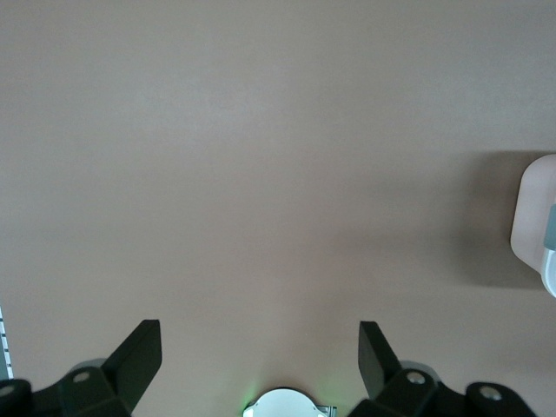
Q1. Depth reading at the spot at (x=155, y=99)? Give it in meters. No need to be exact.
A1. Looks like 0.63 m.

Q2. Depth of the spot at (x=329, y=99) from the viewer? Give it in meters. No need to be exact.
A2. About 0.60 m.

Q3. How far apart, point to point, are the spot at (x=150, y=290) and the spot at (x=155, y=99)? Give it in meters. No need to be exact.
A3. Roughly 0.39 m in a straight line.

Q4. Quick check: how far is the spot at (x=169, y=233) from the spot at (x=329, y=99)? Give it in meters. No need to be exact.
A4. It's about 0.40 m.

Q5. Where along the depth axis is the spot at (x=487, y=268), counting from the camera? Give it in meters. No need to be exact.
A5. It's roughly 0.64 m from the lens.

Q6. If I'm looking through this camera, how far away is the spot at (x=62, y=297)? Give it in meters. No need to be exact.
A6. That's 0.73 m.

